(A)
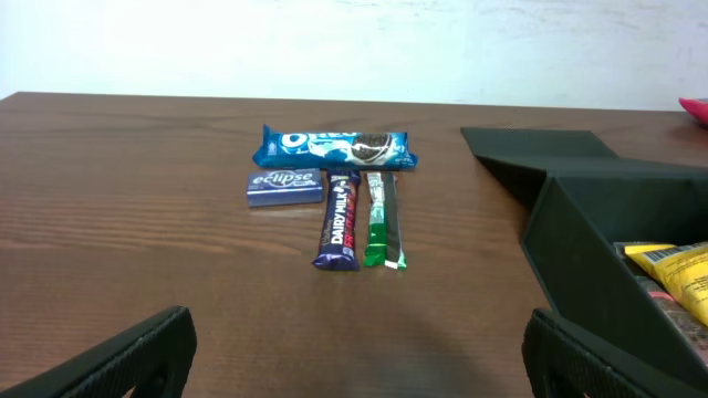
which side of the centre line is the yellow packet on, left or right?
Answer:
Right
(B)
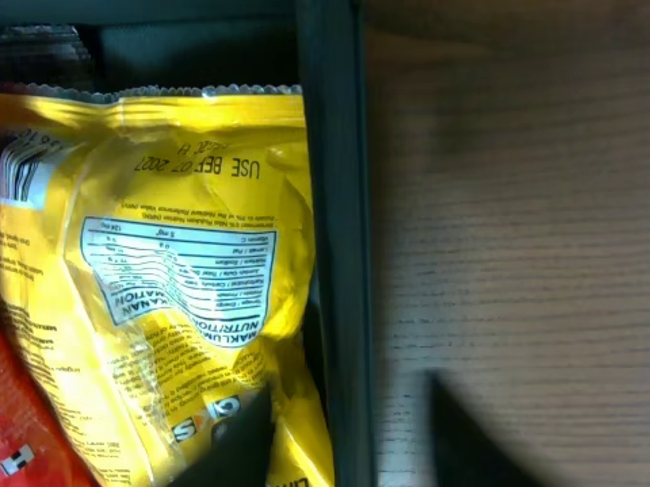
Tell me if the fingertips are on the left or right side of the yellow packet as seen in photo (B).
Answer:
Right
